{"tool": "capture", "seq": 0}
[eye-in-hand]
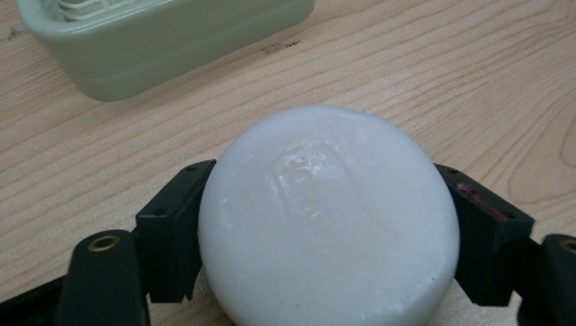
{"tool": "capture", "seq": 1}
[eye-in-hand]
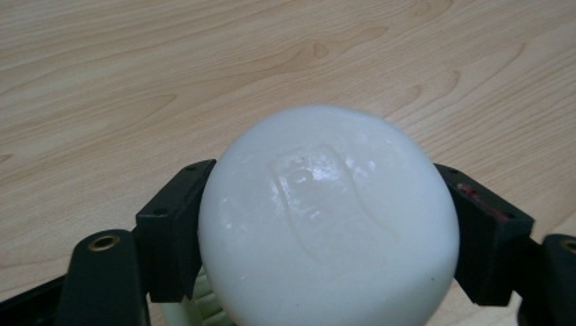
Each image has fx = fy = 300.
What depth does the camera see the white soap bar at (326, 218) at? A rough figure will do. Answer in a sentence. The photo places the white soap bar at (326, 218) at a depth of 66 mm.
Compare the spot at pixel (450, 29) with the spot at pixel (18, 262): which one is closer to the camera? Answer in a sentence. Measured from the camera, the closer of the spot at pixel (450, 29) and the spot at pixel (18, 262) is the spot at pixel (18, 262).
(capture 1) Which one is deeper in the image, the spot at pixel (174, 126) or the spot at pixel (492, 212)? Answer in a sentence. For the spot at pixel (492, 212) versus the spot at pixel (174, 126), the deeper object is the spot at pixel (174, 126).
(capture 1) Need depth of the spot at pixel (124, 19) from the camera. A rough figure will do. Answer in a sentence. The range from the camera to the spot at pixel (124, 19) is 216 mm.
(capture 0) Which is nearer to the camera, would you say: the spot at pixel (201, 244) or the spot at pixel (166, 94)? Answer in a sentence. Of the spot at pixel (166, 94) and the spot at pixel (201, 244), the one nearer the lens is the spot at pixel (201, 244).
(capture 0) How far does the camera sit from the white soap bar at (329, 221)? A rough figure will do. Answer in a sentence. The camera depth at the white soap bar at (329, 221) is 66 mm.
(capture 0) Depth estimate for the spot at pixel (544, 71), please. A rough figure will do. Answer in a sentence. The distance from the camera to the spot at pixel (544, 71) is 135 mm.
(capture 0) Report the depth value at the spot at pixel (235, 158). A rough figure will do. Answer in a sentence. The spot at pixel (235, 158) is at a depth of 74 mm.
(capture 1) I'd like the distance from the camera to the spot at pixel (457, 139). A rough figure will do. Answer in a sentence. The estimated depth of the spot at pixel (457, 139) from the camera is 183 mm.
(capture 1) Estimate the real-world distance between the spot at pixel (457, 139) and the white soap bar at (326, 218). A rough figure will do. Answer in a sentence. The estimated distance from the white soap bar at (326, 218) to the spot at pixel (457, 139) is 154 mm.
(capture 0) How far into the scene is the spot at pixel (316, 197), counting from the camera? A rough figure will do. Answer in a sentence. Along the camera's viewing axis, the spot at pixel (316, 197) is 68 mm out.
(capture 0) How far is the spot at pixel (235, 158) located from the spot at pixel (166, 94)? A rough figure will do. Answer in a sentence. The spot at pixel (166, 94) lies at a distance from the spot at pixel (235, 158) of about 73 mm.
